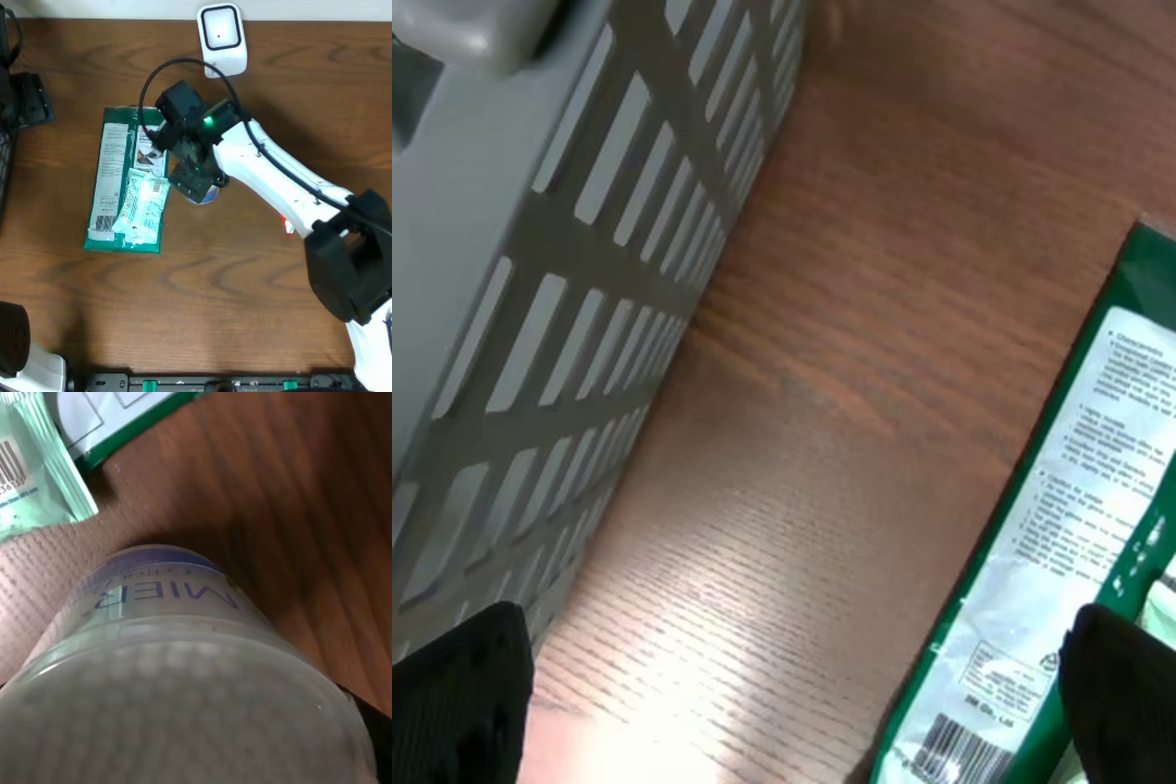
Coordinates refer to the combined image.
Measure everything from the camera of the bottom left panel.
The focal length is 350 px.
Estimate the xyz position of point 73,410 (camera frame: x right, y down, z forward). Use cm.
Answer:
(-4.2, -6.2, 11.8)

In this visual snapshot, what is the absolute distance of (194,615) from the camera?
65mm

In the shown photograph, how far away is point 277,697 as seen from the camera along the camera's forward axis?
6.3 centimetres

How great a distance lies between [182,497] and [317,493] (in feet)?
0.188

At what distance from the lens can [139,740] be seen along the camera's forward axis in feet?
0.197

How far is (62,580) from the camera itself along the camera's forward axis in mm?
146

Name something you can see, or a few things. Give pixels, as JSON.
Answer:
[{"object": "clear round tub", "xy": [171, 686]}]

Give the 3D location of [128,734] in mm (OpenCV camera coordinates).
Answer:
(-11, 25, 60)

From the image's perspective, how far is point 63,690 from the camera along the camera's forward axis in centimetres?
5.7

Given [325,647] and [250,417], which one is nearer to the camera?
[250,417]

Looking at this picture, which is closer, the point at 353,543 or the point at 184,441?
the point at 184,441

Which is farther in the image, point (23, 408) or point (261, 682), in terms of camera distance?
point (23, 408)

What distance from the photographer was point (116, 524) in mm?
143

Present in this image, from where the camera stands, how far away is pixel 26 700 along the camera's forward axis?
0.057 metres

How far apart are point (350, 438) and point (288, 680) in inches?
4.87

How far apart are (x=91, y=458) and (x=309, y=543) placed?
98 millimetres

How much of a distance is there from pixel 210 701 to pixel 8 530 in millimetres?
93

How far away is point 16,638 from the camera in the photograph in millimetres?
150
